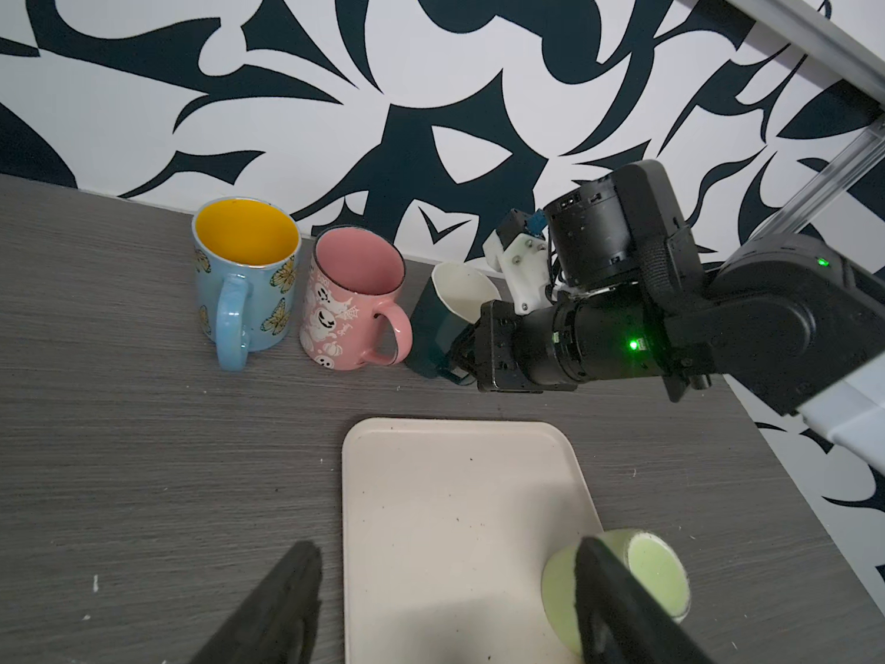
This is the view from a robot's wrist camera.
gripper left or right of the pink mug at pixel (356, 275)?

Right

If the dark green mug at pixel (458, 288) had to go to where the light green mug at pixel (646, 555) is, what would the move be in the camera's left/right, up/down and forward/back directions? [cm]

14.1 centimetres right / 20.8 centimetres down / 12.3 centimetres back

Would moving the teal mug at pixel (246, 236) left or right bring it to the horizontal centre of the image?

Right

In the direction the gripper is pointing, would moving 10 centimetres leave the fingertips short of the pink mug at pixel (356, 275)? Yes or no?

Yes

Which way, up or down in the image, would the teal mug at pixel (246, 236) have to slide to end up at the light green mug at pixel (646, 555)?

Down

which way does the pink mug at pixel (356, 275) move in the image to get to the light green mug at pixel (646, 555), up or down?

Down

